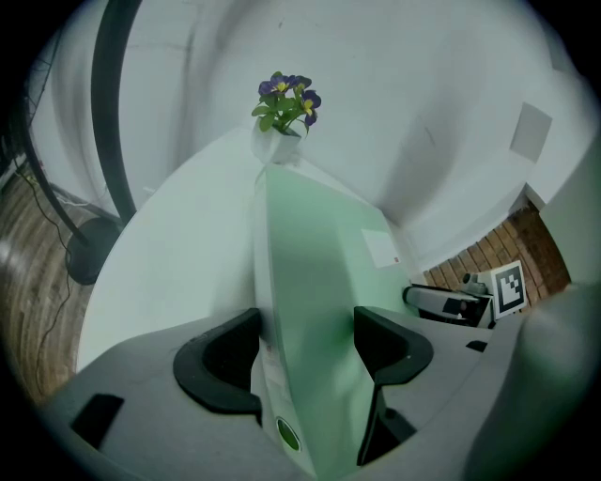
The camera is separated from the surface at (335, 322) by 3.4 inches.
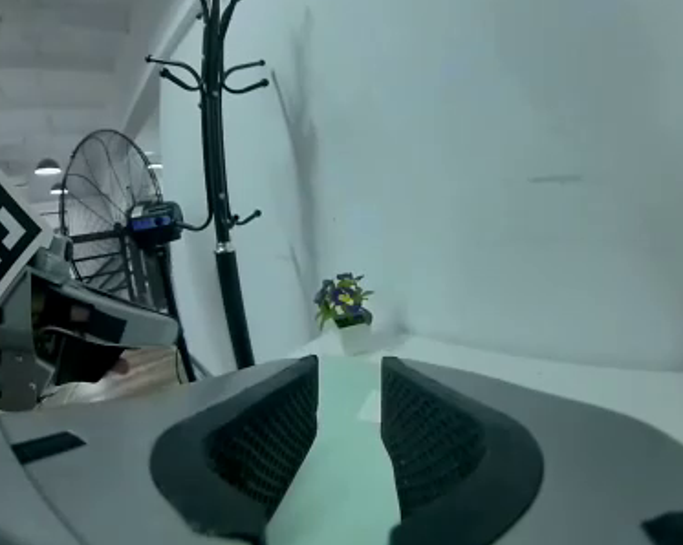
The camera is separated from the surface at (414, 353) by 20.1 inches.
